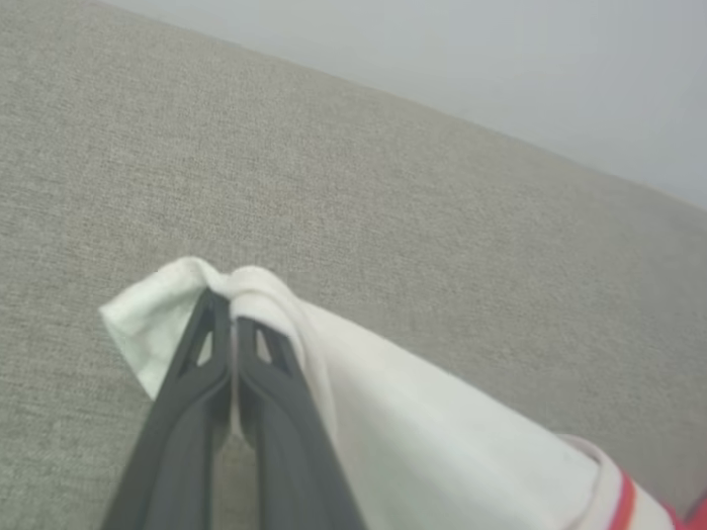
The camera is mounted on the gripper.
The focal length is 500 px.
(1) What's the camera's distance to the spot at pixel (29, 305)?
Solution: approximately 5.7 in
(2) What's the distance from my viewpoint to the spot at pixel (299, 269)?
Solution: approximately 8.2 in
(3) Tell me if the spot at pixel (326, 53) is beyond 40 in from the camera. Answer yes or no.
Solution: no
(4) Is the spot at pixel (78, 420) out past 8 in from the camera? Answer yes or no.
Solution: no
